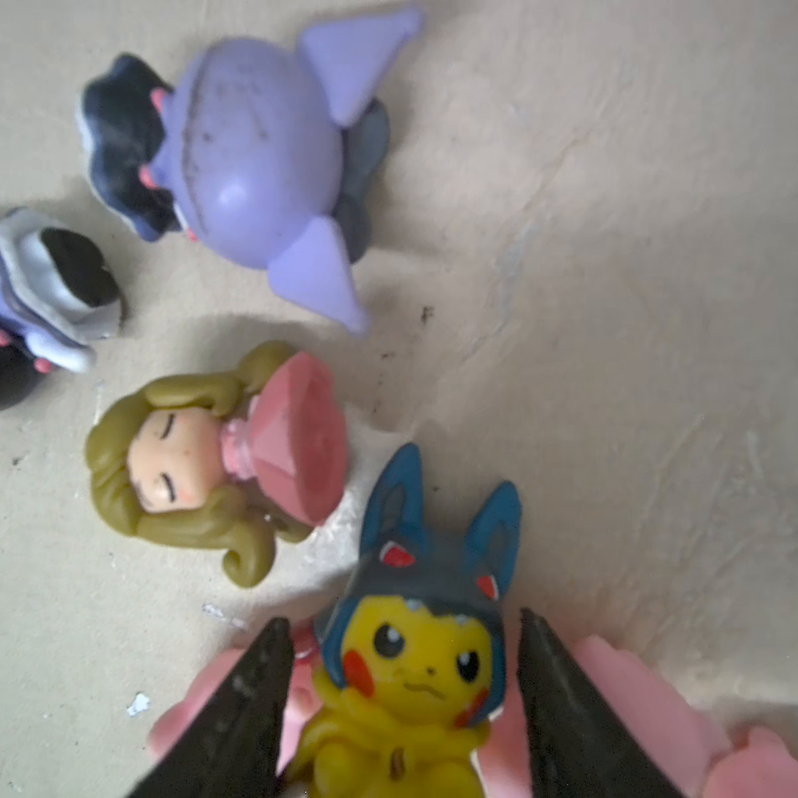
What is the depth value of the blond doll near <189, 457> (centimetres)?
The depth is 8.9 cm.
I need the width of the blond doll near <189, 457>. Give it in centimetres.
Probably around 5.1 cm.
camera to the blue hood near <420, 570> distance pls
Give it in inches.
3.5 in from the camera.
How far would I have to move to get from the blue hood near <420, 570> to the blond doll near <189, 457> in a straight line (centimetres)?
They're about 5.0 cm apart.
